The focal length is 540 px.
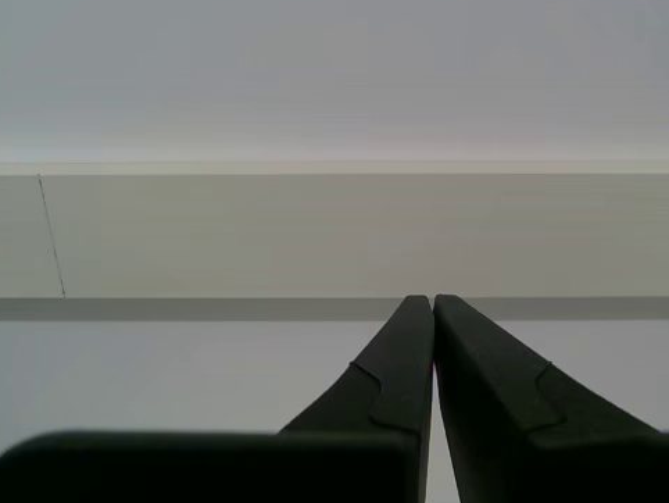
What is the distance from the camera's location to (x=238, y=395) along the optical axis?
54.7 cm

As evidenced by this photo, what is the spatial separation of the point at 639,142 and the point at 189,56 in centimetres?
37.0

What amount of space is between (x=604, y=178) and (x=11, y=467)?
1.482 ft

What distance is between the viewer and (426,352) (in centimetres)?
7.7

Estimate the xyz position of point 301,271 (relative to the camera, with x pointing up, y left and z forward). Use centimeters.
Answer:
(-1.7, 2.7, 46.5)

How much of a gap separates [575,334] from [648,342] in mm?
71

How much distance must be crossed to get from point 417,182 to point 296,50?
0.139 meters

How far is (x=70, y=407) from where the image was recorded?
56.1 cm

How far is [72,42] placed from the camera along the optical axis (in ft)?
1.399

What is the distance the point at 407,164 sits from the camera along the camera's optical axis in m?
0.440

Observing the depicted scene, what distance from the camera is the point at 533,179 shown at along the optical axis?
1.382 feet

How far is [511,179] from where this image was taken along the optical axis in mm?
423

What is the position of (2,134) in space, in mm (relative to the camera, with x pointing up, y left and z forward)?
(98, 275, 460)

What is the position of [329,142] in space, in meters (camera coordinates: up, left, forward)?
(0.090, 0.004, 0.443)

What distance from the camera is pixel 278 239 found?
0.454 meters

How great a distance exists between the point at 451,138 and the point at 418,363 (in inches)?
15.24

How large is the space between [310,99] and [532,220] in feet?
0.675

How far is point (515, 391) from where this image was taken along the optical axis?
0.213 ft
